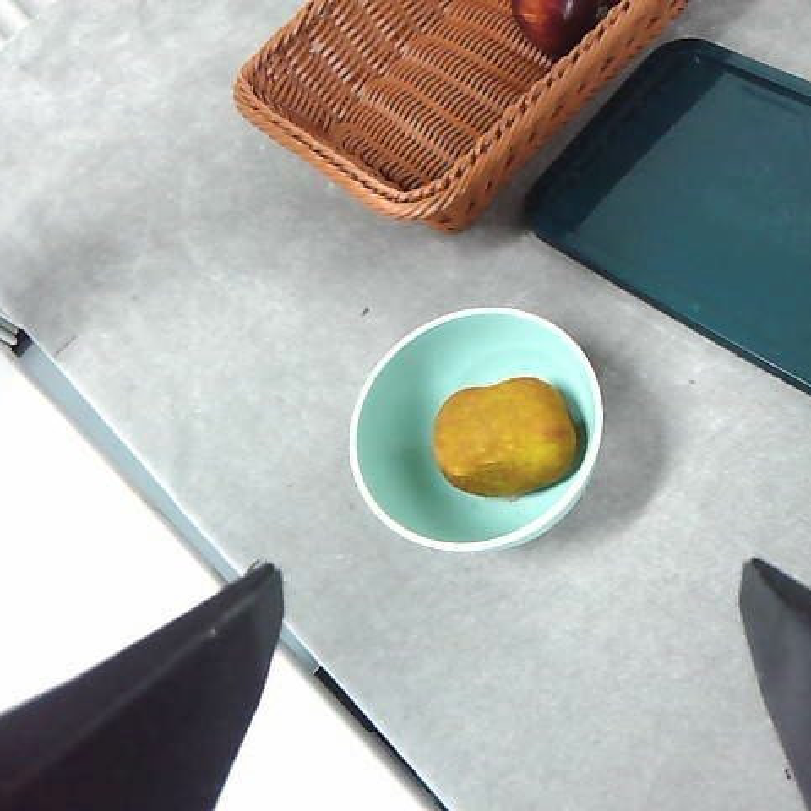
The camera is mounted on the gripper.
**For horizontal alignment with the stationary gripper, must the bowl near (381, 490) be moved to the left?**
no

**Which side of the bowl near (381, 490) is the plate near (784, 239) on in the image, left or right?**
right

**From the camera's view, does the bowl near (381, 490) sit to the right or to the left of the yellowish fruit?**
left

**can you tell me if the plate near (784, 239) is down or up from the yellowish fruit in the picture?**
up

